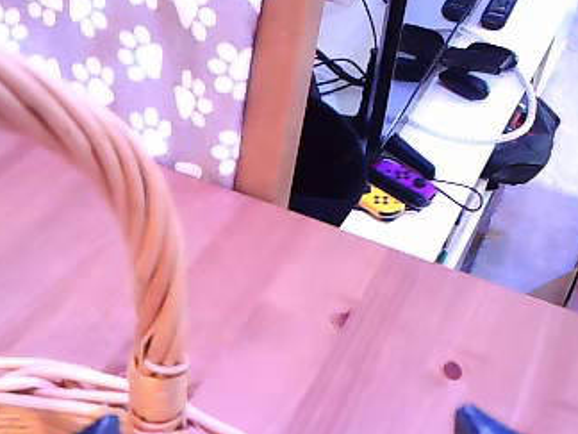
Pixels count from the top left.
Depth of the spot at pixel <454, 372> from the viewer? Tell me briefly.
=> I'd say 42.6 cm.
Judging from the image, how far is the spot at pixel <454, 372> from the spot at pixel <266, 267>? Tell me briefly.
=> 12.6 cm
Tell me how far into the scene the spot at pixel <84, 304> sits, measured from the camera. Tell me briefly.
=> It's about 44.4 cm away.
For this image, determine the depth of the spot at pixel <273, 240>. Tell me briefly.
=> It's about 50.2 cm away.
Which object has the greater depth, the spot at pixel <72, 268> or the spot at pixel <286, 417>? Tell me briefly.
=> I think the spot at pixel <72, 268>.
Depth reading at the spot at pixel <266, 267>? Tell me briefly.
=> I'd estimate 48.1 cm.
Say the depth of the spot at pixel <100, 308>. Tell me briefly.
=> That's 44.2 cm.
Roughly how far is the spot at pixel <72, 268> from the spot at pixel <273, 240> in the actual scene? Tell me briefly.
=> I get 12.4 cm.
